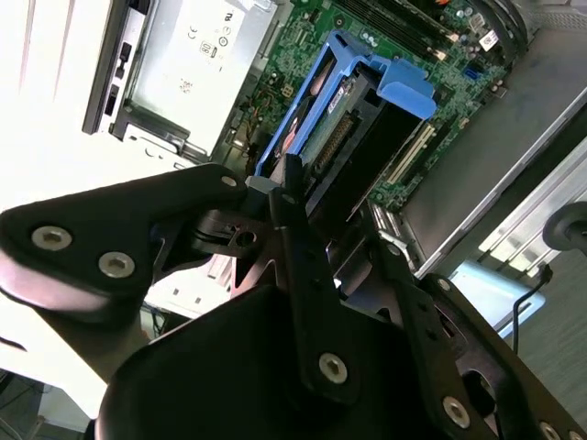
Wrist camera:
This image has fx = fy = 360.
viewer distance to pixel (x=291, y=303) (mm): 76
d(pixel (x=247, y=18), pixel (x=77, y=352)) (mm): 260
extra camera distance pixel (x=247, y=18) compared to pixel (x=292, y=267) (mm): 176
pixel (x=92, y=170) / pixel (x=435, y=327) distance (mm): 528
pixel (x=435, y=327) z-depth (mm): 89
